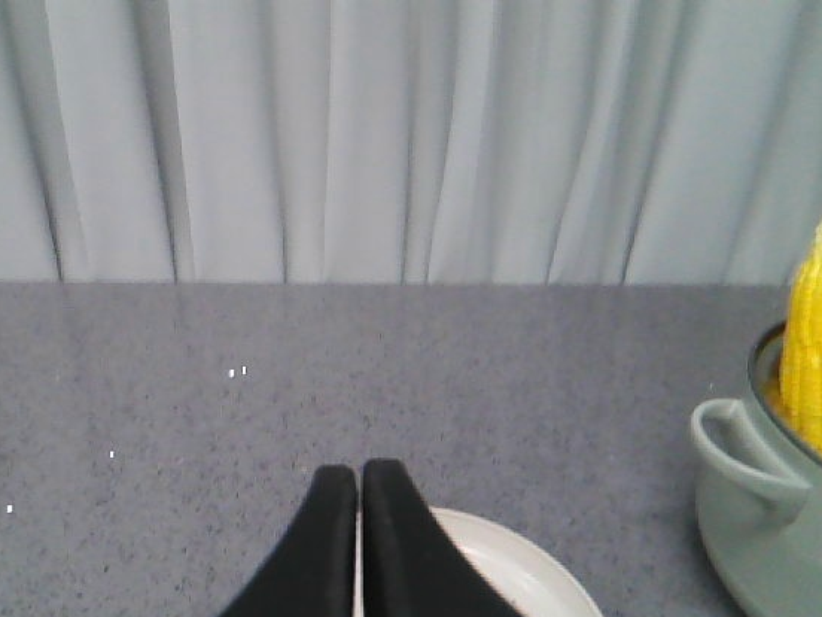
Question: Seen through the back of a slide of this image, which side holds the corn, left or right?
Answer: left

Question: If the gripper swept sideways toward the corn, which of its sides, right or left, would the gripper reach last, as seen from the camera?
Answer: right

